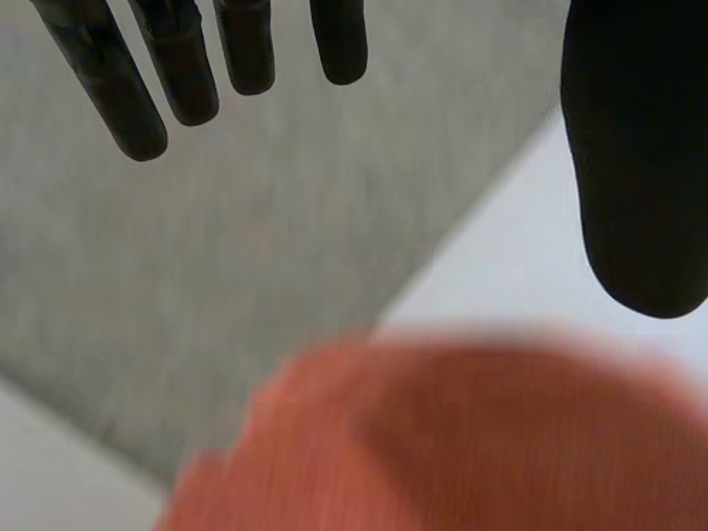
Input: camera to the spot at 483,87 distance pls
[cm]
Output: 55.3
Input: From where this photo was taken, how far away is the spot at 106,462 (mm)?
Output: 492
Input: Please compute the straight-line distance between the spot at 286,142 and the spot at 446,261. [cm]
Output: 18.6
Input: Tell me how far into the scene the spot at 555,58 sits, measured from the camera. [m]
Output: 0.565
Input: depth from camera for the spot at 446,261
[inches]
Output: 20.0
